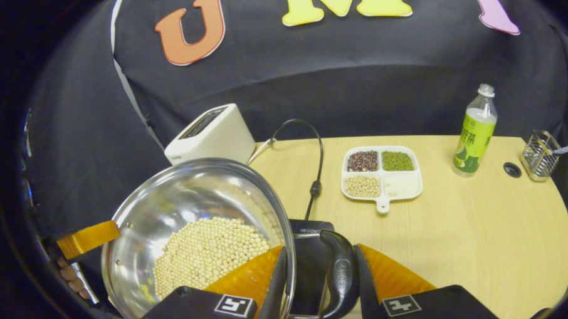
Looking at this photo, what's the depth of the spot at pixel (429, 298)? 4.8 centimetres
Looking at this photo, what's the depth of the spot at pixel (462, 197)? 26.3 centimetres
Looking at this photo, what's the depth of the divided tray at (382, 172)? 36.8 centimetres
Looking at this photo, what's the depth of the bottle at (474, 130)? 23.2 centimetres
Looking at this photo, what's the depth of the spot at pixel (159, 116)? 74.4 centimetres
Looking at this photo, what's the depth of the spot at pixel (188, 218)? 25.4 centimetres
